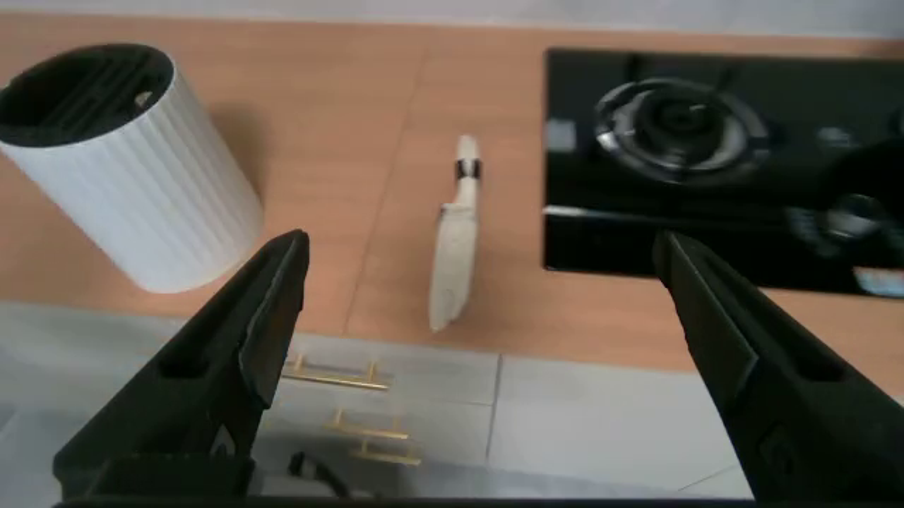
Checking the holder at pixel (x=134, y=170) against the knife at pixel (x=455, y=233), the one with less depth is the holder.
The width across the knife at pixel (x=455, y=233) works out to 41 mm.
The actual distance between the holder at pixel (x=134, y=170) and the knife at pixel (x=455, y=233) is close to 286 mm.
